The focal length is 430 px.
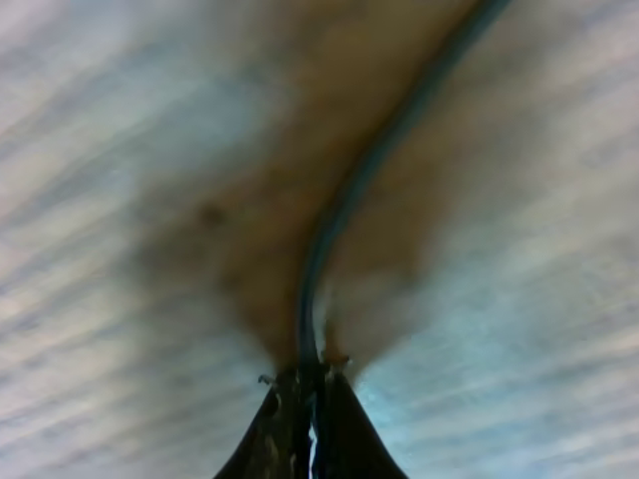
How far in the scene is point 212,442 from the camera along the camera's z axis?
104 mm

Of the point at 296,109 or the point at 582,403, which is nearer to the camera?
the point at 296,109

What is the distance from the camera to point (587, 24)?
6.6cm

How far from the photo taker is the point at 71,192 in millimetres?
79

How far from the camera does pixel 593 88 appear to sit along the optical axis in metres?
0.070

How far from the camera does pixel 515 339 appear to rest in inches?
3.55

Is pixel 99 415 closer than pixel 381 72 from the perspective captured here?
No

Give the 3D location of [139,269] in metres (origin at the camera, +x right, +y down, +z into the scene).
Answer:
(-0.035, 0.006, 0.085)

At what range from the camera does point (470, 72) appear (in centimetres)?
6.9

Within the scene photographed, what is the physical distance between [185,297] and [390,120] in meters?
0.053

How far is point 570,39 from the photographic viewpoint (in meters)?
0.067

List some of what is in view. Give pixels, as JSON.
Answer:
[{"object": "thin cable", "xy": [358, 180]}]

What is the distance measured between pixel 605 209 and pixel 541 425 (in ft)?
0.176

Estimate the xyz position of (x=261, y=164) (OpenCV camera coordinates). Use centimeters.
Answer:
(-1.0, -1.3, 7.6)

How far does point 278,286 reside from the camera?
0.283 ft

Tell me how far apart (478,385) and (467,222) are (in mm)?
40

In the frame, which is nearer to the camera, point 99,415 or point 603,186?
point 603,186
